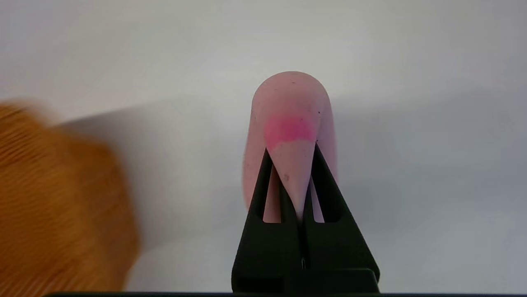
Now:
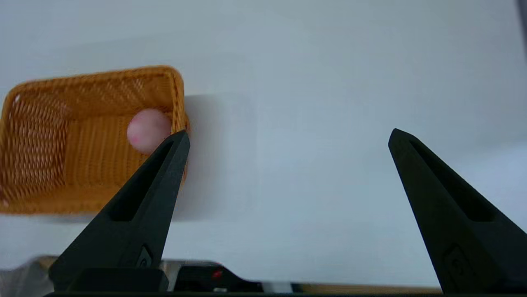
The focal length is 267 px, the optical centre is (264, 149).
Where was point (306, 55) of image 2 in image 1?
out of view
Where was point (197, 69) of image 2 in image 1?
[119, 45]
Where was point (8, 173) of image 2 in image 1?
out of view
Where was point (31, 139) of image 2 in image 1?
out of view
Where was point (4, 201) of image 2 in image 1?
out of view
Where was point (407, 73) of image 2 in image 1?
out of view
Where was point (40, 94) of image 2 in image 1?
out of view
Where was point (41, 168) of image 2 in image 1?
out of view
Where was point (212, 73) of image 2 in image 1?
[147, 48]
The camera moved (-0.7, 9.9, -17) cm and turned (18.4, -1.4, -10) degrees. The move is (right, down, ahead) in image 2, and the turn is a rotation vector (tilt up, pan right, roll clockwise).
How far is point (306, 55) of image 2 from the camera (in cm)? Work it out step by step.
Same point in image 1: out of view, so can't triangulate
Estimated depth ≈ 41.9 cm
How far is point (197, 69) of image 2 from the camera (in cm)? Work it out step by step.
Same point in image 1: (119, 45)
Lens distortion: small
Corrected for the turn = (119, 45) rotated by (-18.4, 1.4, 10) degrees = (150, 115)
Disparity in x = 150 - 197 = -47 px
Pixels from centre = 150 - 264 = -114 px
Depth = (focal length × move right - pixels from centre × move ahead) / disparity = (267 × (-0.7) - (-114) × (-17)) / (-47) = (-186.9 - 1938) / (-47) = -2124.9 / (-47) = 45.2 cm
